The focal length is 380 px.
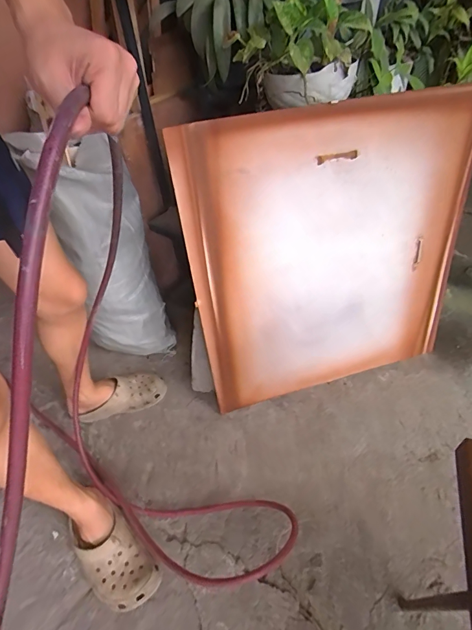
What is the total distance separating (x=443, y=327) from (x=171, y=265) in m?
0.882

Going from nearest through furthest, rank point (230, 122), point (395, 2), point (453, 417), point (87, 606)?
1. point (230, 122)
2. point (87, 606)
3. point (453, 417)
4. point (395, 2)

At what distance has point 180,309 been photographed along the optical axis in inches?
50.30

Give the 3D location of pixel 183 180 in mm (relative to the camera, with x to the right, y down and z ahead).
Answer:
(-93, -241, 667)

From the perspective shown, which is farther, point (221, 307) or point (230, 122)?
point (221, 307)

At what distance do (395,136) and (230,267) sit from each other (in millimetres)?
407

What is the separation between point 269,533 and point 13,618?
0.499 meters

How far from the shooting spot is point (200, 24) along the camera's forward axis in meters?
0.774

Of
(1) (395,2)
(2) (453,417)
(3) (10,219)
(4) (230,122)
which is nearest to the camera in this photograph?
(3) (10,219)

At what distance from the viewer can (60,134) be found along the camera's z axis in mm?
248

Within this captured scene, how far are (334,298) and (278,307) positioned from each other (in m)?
0.144

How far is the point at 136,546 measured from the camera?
80.1 cm

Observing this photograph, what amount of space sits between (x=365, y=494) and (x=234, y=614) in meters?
0.346

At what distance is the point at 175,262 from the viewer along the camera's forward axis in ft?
4.127

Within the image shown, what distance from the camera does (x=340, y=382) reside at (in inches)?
41.14

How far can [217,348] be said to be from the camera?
0.908m

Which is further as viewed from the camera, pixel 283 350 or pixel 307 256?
pixel 283 350

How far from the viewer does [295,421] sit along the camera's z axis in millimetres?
985

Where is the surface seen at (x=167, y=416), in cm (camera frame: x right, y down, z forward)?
(-18.0, 26.3, 103.6)

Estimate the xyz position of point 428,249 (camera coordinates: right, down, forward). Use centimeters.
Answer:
(45.9, -15.7, 88.3)

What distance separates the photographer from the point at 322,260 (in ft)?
2.775

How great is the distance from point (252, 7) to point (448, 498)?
43.02 inches

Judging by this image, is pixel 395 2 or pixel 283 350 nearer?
pixel 283 350
